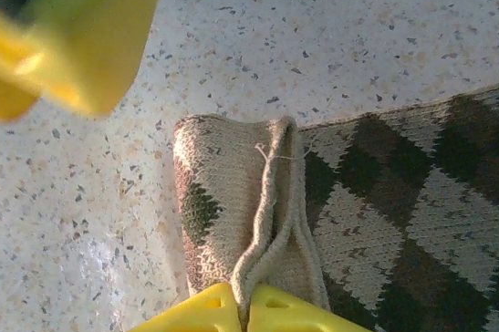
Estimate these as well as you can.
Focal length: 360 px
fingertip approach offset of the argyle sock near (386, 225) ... 15 mm
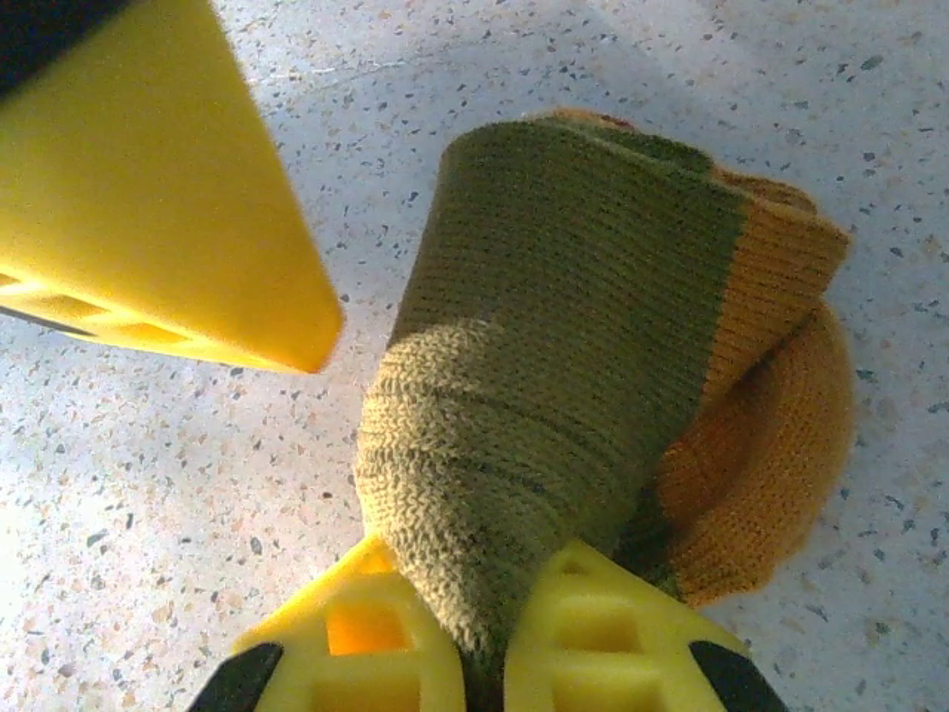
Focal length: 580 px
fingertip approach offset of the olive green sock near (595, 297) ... 12 mm
